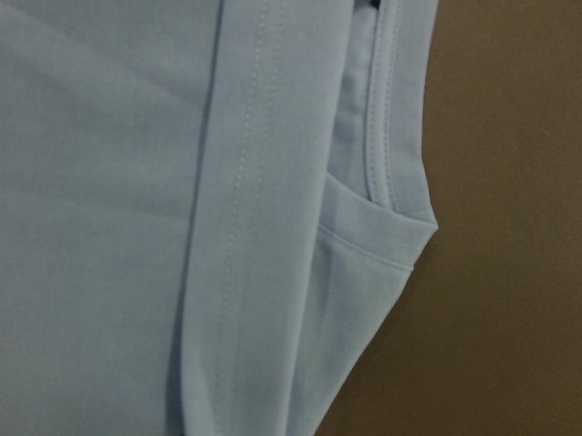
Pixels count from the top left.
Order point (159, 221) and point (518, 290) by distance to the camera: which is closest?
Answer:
point (159, 221)
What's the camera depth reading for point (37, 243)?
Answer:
approximately 0.124 m
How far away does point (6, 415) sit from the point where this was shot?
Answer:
approximately 0.123 m
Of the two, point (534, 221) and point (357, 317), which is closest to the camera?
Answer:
point (357, 317)
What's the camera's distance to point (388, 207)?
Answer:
approximately 0.155 m
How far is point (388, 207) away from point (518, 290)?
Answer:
approximately 0.071 m
